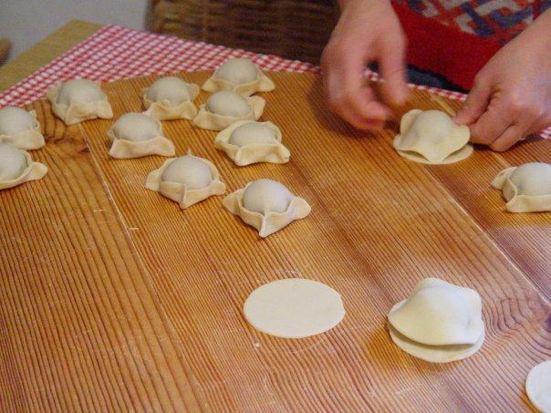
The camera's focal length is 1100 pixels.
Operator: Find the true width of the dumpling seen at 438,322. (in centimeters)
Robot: 7.0 cm
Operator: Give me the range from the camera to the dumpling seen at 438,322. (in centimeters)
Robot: 82.2 cm
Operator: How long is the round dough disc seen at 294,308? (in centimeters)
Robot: 7.7 cm
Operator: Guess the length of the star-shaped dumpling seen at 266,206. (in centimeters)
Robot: 7.3 cm
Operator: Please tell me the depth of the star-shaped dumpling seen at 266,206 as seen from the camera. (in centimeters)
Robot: 92.4 cm
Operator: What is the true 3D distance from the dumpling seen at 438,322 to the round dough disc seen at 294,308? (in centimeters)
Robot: 11.3 cm
